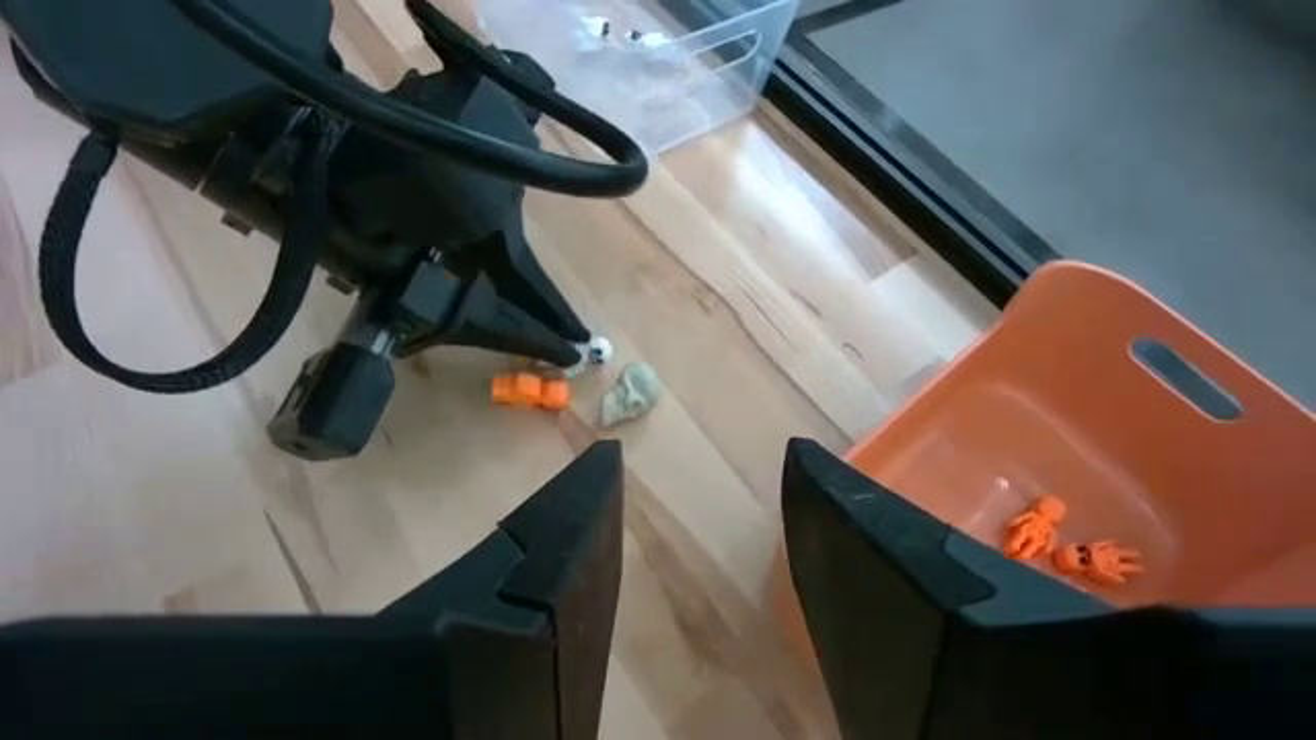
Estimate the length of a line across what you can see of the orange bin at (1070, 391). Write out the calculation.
Physical size ≈ 10.1 cm
Edge pixels: (1077, 537), (1201, 331)
Size in pixels = √((1201 - 1077)² + (537 - 331)²) = 240 px
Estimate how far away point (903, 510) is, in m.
0.080
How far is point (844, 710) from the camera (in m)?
0.083
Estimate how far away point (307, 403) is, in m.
0.211
